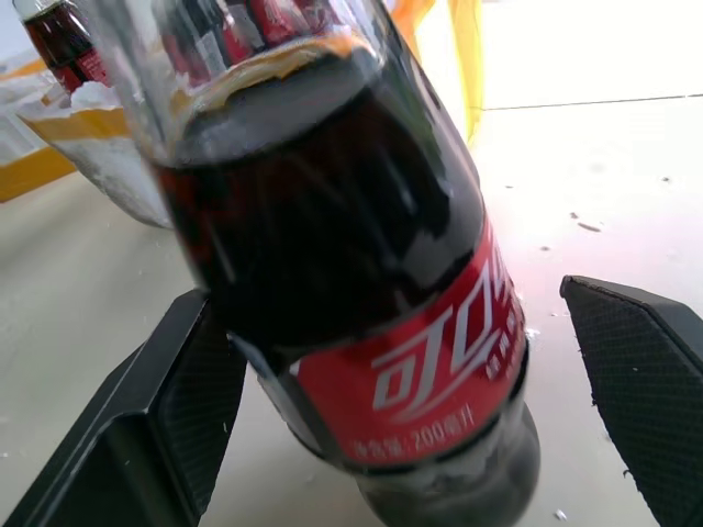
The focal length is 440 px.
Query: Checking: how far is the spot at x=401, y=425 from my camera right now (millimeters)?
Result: 71
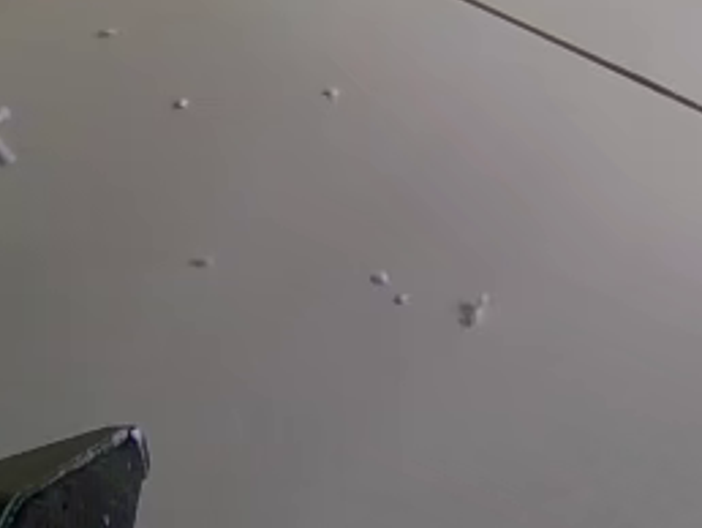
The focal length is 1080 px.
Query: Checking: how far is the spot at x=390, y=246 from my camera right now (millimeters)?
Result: 249
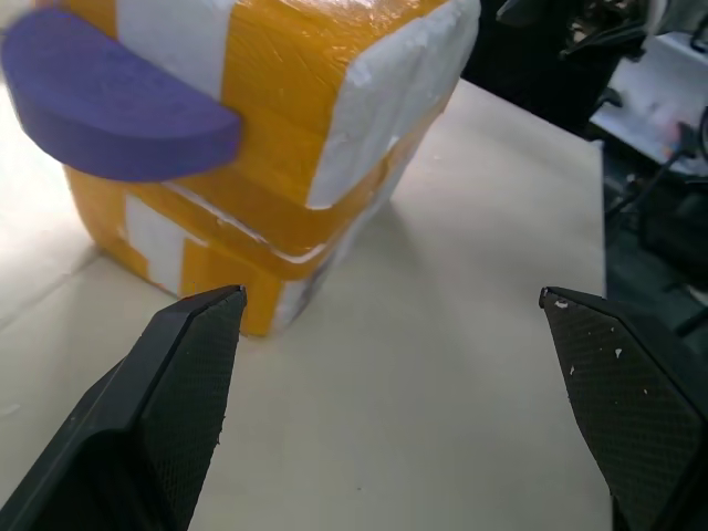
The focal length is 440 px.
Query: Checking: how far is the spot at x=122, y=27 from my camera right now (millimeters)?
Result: 150
